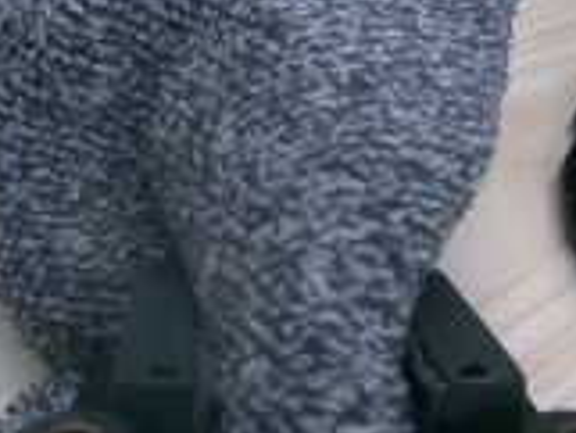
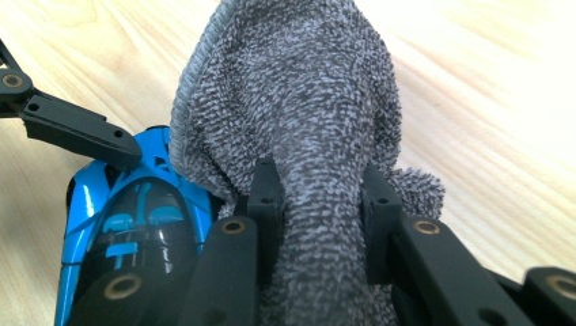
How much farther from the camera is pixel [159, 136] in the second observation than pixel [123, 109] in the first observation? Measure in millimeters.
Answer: 44 mm
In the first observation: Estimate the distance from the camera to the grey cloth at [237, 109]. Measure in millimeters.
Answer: 87 mm
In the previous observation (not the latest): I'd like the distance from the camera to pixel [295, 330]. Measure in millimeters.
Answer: 74 mm
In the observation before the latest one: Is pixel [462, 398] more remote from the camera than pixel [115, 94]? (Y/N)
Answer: N
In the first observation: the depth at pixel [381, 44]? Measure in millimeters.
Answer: 90 mm
